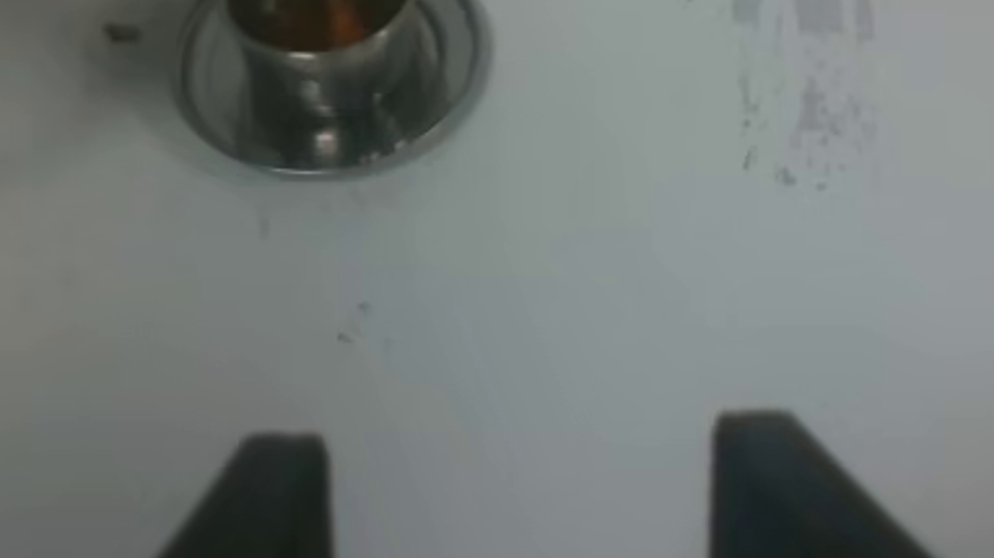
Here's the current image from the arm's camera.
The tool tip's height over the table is 10 inches.
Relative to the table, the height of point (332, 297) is 0 inches.
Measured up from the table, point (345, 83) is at 1 inch.
